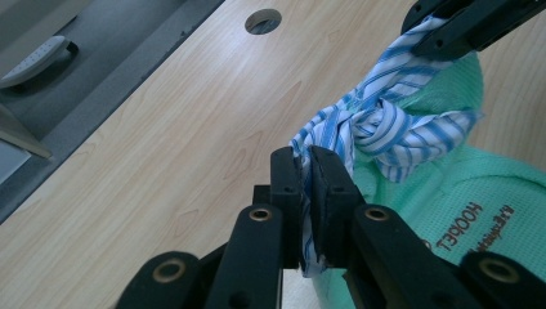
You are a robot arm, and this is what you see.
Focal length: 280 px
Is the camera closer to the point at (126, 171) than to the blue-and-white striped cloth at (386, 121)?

no

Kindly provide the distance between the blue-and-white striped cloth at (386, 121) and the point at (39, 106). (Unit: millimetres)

1564

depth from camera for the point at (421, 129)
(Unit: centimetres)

10.9

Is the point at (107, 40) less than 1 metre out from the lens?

no

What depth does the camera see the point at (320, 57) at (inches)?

12.1

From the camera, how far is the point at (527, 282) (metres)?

0.051

